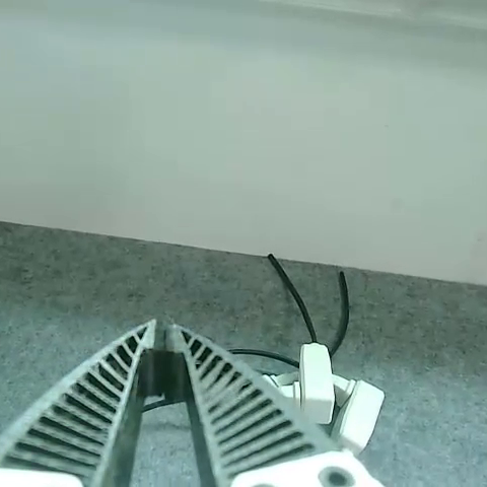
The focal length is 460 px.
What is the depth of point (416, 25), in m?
0.295
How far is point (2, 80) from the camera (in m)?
0.362
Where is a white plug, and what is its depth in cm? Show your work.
Pixel: (317, 377)
Endpoints: (301, 384), (333, 383)
Apparent span = sqrt((333 - 301)**2 + (384 - 383)**2) = 32 px
Physical span ~ 2.1 cm
Depth = focal length * physical span / apparent span = 460 * 2.1 / 32 = 30.2 cm
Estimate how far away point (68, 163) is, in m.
0.412
